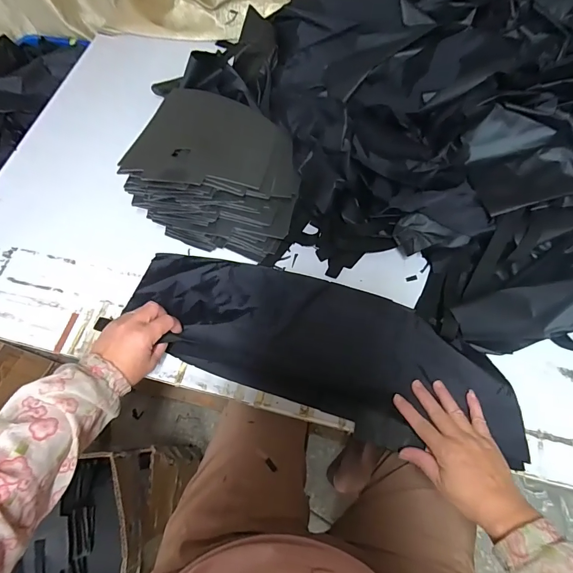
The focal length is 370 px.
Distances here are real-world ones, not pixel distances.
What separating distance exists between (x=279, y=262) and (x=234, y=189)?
0.133 metres

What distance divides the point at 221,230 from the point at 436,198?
34.2cm

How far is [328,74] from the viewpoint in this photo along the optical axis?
0.645 meters

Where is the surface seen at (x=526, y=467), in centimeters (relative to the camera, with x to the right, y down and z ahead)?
(29.9, 22.6, 45.1)

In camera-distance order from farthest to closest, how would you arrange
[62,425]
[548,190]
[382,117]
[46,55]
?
[46,55]
[382,117]
[548,190]
[62,425]

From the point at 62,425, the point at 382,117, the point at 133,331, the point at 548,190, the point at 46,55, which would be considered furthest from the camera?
the point at 46,55

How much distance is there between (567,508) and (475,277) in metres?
0.623

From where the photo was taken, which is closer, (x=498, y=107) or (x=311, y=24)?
(x=498, y=107)

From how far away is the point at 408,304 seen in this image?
1.804 ft

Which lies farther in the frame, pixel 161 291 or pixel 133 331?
pixel 161 291

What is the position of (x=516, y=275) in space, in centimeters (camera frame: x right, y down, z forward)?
(34.6, -1.7, 55.2)

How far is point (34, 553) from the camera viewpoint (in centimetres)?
70.1

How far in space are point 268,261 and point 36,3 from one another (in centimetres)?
99.9

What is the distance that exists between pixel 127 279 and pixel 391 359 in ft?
1.370

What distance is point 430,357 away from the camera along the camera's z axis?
500 millimetres

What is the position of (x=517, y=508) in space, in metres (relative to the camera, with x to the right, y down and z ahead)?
(0.240, 0.231, 0.375)

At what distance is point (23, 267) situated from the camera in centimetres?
59.0

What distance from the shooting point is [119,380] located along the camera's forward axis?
16.68 inches

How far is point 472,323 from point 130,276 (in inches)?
20.22

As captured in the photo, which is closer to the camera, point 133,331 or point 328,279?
point 133,331

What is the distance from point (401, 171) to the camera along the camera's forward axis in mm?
543

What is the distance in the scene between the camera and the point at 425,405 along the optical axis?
0.469 meters

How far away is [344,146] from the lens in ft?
1.747
